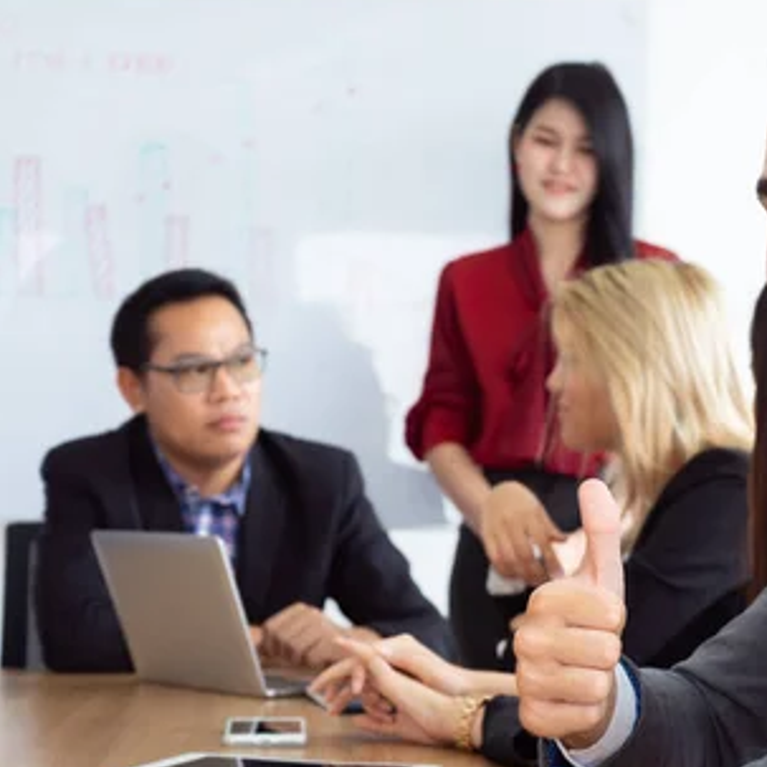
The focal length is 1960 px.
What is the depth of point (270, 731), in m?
2.209
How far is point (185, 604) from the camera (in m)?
2.627
